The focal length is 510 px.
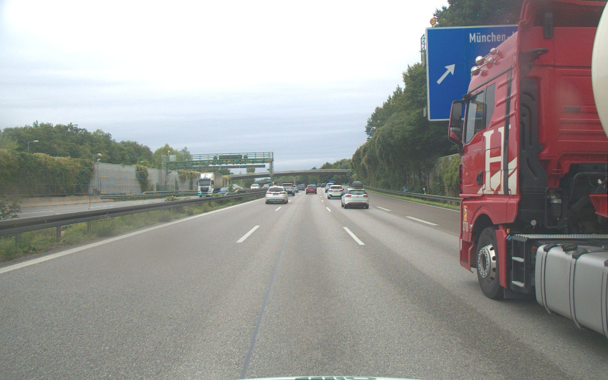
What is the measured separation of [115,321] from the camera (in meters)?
5.88

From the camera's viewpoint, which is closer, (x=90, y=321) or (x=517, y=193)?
(x=90, y=321)

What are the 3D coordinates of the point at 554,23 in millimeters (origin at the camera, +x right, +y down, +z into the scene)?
(2700, -1710, 5608)

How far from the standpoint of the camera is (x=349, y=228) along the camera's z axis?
1865 cm

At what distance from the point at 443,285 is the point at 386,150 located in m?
67.7

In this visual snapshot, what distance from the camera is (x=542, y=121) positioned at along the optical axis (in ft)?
19.1

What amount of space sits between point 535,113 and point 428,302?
8.80 ft

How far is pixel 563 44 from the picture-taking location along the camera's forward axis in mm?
5644

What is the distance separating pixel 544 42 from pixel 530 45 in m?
0.35

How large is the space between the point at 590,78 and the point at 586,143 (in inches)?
27.6

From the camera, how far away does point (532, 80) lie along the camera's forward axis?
611cm

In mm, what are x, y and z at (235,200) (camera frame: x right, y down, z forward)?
(-6310, 1126, 43725)

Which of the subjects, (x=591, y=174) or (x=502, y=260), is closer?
(x=591, y=174)

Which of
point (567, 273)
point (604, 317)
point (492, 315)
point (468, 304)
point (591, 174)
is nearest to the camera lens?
point (604, 317)

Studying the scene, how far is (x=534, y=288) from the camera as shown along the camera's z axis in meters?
5.99

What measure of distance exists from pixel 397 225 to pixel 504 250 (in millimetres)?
13027

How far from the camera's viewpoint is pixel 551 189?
18.2ft

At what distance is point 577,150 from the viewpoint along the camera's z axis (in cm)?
565

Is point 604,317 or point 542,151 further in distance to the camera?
point 542,151

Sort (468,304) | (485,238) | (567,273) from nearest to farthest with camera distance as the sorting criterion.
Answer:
(567,273) < (468,304) < (485,238)

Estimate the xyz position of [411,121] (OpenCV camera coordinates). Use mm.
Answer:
(11017, -6672, 54941)

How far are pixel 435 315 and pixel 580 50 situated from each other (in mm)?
3321

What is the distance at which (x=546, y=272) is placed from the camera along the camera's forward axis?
5.58 meters
